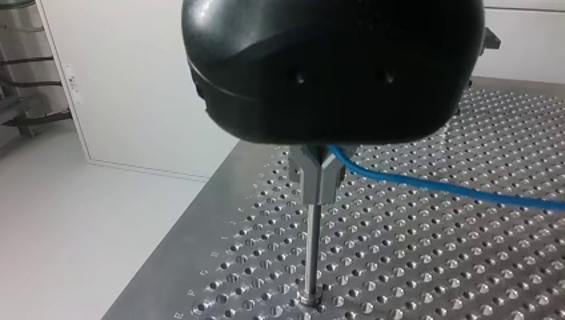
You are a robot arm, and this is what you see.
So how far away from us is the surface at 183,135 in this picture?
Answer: approximately 1.48 m
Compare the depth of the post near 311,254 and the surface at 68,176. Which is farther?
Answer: the surface at 68,176
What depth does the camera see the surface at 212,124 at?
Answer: approximately 1.42 m
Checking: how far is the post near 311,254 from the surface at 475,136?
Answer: approximately 0.33 m
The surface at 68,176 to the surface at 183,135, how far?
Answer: approximately 0.52 m
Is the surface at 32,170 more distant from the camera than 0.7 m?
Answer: yes
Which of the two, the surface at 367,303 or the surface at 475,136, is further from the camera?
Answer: the surface at 475,136
